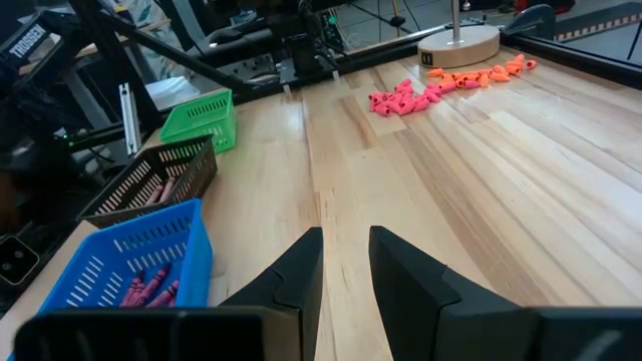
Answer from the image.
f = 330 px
- camera range to pixel (x=287, y=172) (inches): 16.3
- camera depth of pixel (x=167, y=131) (inches): 20.5
- straight-line distance pixel (x=287, y=172) to pixel (x=167, y=131) (inches): 9.4
- pixel (x=437, y=277) depth estimate (inches): 2.8
